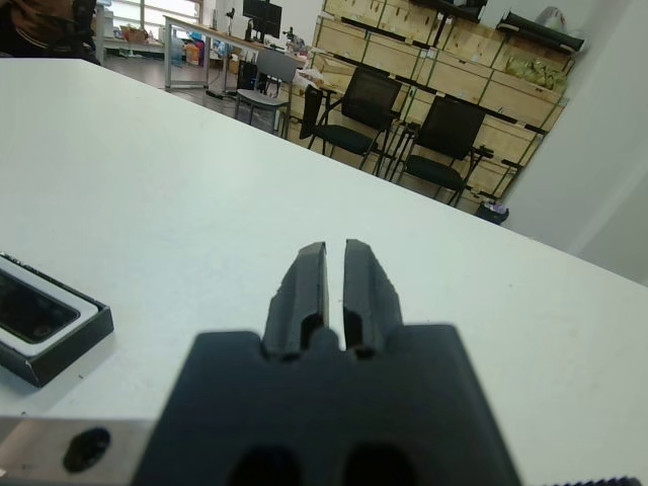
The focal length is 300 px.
Of the point at 134,16 and the point at 424,316, the one nearer the lens is the point at 424,316.
Of the point at 541,395 and the point at 470,205, the one nearer the lens is the point at 541,395.
Of the point at 150,35 and the point at 8,265, the one nearer the lens is the point at 8,265.
From where the picture was taken, the point at 20,93 is about 47 centimetres away.
A string stretched from the point at 470,205 to the point at 8,265 would measure 302 centimetres.
